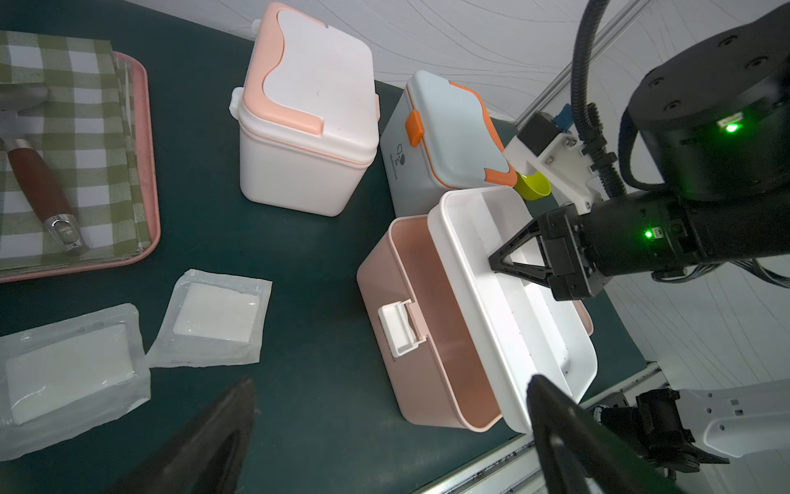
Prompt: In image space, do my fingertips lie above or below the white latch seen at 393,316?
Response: Below.

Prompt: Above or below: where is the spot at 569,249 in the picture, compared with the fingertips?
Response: Above.

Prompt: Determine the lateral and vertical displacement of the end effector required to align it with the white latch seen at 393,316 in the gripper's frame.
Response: 0.003 m right and 0.097 m down.

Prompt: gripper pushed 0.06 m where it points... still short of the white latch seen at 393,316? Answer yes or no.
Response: Yes.

